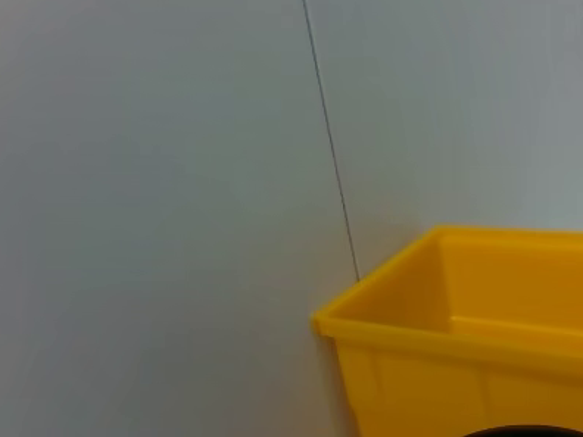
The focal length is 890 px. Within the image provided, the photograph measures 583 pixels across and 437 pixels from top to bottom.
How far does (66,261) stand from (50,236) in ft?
0.043

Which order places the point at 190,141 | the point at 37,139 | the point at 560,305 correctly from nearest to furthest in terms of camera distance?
the point at 37,139 < the point at 190,141 < the point at 560,305

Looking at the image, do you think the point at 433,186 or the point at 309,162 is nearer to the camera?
the point at 309,162

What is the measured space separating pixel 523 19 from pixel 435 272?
0.761 feet

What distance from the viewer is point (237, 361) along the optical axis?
43.8 centimetres

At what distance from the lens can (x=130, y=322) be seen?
0.381 meters

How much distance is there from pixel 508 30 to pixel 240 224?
0.327m

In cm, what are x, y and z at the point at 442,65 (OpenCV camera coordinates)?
(9.7, -9.9, 59.1)

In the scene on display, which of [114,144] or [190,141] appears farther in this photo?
[190,141]

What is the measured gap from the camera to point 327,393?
501mm

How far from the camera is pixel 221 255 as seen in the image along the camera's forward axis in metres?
0.426

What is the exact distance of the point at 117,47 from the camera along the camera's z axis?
1.203 feet

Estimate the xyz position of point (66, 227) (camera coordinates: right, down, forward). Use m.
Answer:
(-0.089, 0.004, 0.350)

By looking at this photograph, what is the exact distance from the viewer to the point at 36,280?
34.0 centimetres

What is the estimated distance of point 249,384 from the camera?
1.464 feet

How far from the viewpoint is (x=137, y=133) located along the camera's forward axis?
0.378 m

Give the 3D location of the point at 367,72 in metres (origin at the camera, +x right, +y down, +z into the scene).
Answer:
(0.043, -0.084, 0.520)

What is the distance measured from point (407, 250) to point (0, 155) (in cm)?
29.1

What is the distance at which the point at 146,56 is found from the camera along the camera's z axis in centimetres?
38.0

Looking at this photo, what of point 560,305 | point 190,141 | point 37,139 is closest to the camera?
point 37,139

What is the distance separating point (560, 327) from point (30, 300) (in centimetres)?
33.1

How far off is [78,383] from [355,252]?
0.682 ft

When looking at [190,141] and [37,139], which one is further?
[190,141]
